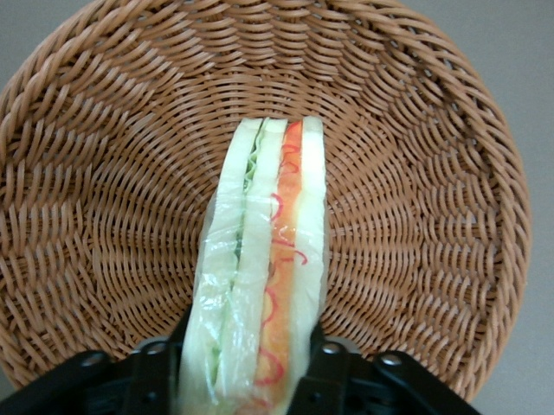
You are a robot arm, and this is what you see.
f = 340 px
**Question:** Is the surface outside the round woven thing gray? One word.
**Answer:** Yes

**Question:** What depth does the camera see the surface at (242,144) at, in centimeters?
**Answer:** Approximately 17.3 centimetres

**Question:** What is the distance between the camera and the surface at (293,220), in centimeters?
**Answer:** Approximately 14.9 centimetres

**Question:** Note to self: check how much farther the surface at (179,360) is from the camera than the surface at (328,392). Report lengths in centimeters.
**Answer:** Approximately 3.4 centimetres

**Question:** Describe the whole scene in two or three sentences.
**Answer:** A sandwich in clear plastic wrap sits between the black gripper fingers at the bottom of the view. Behind it is a round brown wicker basket that fills most of the frame. A plain gray surface shows around the basket's edges.

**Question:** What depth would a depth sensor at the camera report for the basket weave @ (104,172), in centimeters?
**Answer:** Approximately 21.0 centimetres

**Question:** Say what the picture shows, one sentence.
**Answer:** A plastic-wrapped white-bread sandwich with green and orange fillings, between black gripper fingers over a brown wicker basket.

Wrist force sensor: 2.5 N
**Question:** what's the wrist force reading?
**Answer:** 2.5 N

